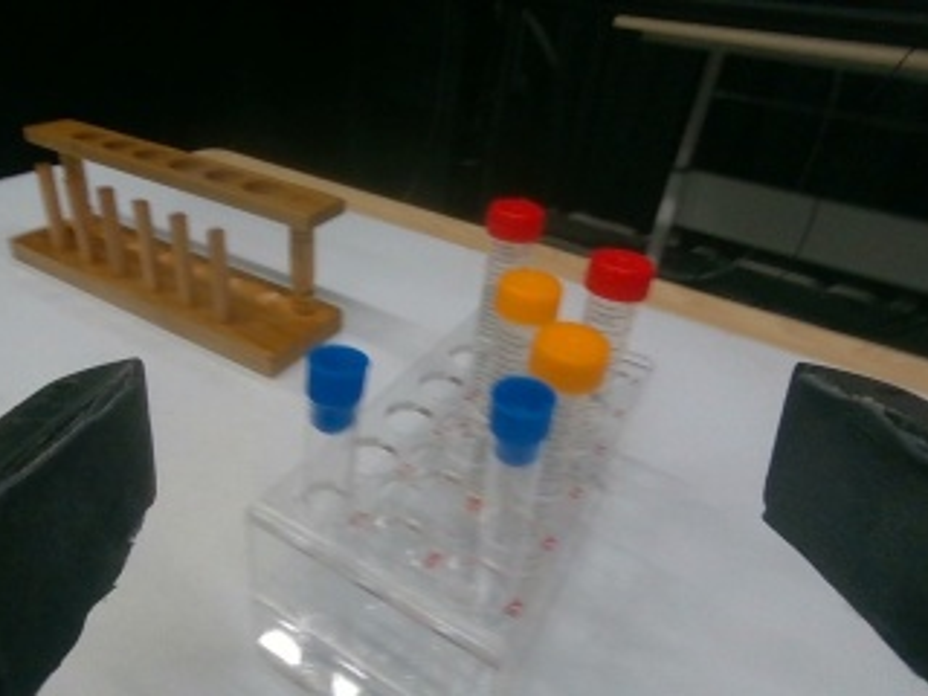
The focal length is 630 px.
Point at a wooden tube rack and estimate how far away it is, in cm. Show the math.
Position in the image: (247, 317)
Opposite edges: (154, 323), (203, 156)
Apparent span = √((203 - 154)² + (323 - 156)²) = 174 px
Real span ≈ 10.7 cm
Depth = focal length × real span / apparent span = 630 × 10.7 / 174 = 38.7 cm
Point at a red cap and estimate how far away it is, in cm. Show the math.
Position in the image: (622, 268)
Opposite edges: (587, 275), (653, 275)
Apparent span = 653 - 587 = 66 px
Real span ≈ 2.0 cm
Depth = focal length × real span / apparent span = 630 × 2.0 / 66 = 19.1 cm
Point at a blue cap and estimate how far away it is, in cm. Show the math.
Position in the image: (523, 398)
Opposite edges: (523, 378), (523, 465)
Apparent span = 465 - 378 = 87 px
Real span ≈ 2.2 cm
Depth = focal length × real span / apparent span = 630 × 2.2 / 87 = 15.9 cm
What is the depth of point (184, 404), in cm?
32.5
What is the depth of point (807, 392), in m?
0.08
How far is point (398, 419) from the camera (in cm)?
22.2
